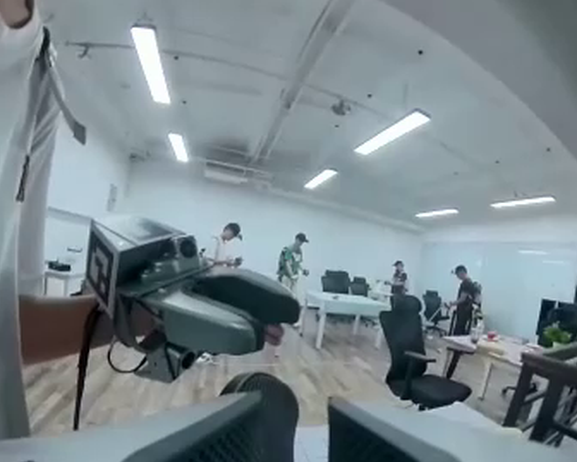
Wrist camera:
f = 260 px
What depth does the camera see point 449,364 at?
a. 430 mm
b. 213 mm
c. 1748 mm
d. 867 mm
c.
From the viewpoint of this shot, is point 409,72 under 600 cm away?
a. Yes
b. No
a.
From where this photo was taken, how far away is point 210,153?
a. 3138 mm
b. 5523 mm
b.
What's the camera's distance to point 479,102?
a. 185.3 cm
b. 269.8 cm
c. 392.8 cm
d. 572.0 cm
b.
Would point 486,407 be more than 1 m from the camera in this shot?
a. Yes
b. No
a.
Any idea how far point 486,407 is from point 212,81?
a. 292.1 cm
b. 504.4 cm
b.
